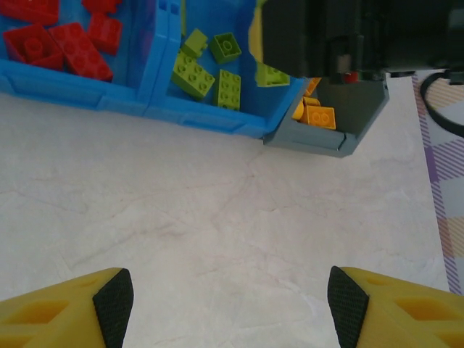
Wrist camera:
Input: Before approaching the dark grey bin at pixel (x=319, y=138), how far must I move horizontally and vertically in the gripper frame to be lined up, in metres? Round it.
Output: right: 0.12 metres; down: 0.05 metres
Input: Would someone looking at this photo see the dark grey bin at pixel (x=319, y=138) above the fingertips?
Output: yes
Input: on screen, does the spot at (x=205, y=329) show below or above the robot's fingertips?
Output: below
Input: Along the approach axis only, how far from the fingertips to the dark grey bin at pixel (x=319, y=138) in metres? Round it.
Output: about 0.30 metres
